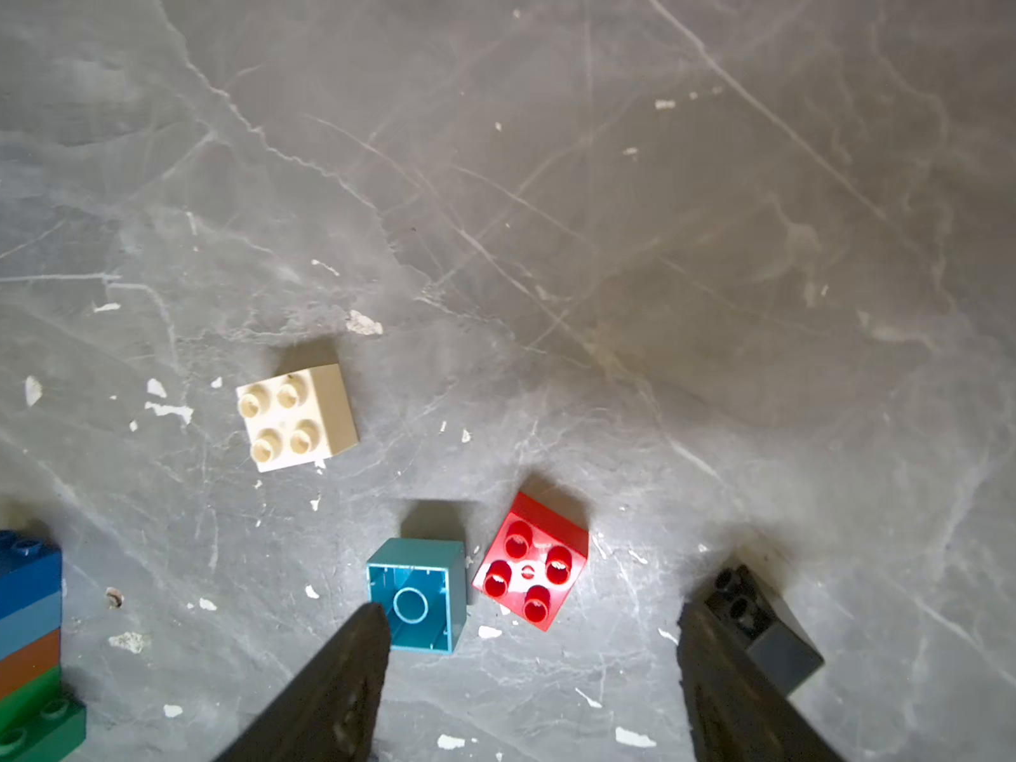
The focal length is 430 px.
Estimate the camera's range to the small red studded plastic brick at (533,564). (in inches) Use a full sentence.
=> From where the picture was taken, the small red studded plastic brick at (533,564) is about 6.1 inches away.
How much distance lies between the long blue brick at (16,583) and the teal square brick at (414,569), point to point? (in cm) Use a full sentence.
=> The direct distance between the long blue brick at (16,583) and the teal square brick at (414,569) works out to 18.3 centimeters.
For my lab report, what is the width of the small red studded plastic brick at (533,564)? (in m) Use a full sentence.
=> To grasp the small red studded plastic brick at (533,564), the gripper must open about 0.031 meters.
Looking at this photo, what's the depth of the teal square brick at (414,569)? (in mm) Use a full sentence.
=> The distance from the camera to the teal square brick at (414,569) is 169 millimeters.
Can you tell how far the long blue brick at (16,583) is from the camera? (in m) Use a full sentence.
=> The camera sees the long blue brick at (16,583) at a depth of 0.189 meters.
